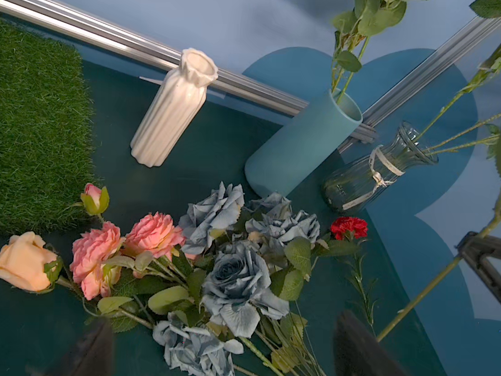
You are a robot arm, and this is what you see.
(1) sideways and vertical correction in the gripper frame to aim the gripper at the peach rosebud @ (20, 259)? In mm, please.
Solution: left by 182; down by 123
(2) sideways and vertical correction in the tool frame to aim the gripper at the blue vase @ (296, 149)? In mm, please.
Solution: right by 118; down by 141
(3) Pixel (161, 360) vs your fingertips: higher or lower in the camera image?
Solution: lower
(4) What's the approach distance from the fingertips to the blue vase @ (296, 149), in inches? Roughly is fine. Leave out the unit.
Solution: 15
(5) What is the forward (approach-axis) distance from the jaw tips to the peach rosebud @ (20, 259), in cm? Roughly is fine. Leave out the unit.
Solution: 14
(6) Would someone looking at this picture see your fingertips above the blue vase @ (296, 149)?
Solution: no
